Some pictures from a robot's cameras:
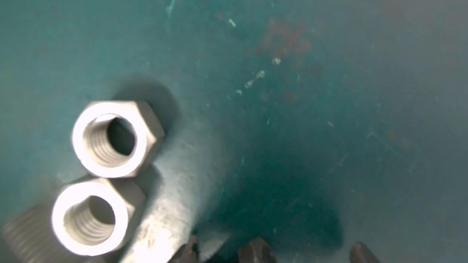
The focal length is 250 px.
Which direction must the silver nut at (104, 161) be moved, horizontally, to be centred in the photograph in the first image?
right

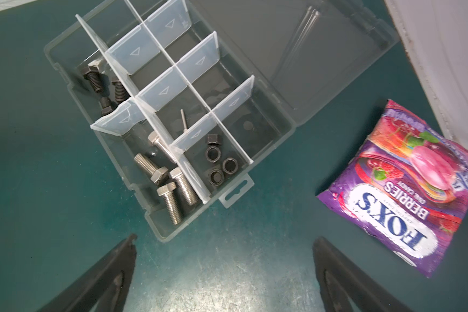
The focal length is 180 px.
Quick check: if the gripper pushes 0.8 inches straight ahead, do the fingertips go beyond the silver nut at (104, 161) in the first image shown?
yes

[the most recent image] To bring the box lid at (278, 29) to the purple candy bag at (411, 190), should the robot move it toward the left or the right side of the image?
right

